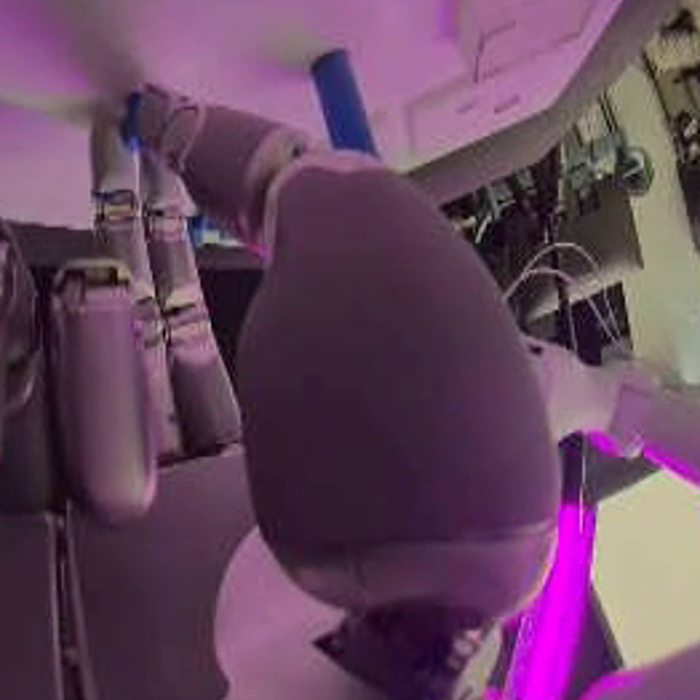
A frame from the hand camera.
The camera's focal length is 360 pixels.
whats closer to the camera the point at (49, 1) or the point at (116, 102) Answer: The point at (49, 1)
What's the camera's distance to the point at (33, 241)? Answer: 193 mm
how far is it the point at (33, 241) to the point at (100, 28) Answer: 208 mm
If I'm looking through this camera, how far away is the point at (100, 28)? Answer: 66 mm
